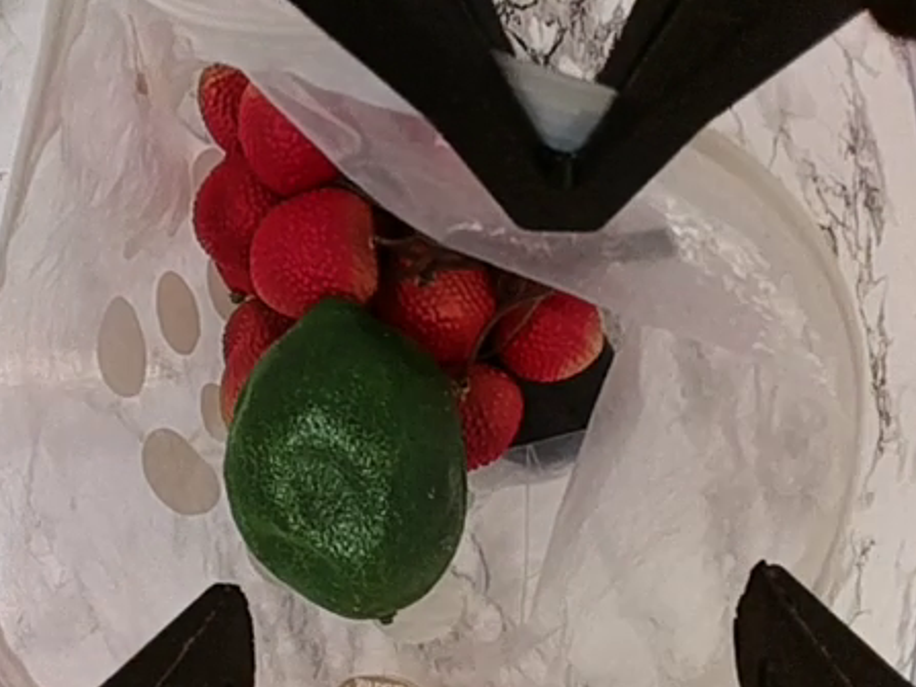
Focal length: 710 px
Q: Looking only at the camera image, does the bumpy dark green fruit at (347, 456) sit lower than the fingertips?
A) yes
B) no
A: B
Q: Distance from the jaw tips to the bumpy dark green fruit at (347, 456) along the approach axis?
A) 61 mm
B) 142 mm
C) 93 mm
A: A
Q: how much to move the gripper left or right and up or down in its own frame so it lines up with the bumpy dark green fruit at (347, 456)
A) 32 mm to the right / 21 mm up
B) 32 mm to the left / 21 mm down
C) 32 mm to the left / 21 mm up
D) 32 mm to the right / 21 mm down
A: B
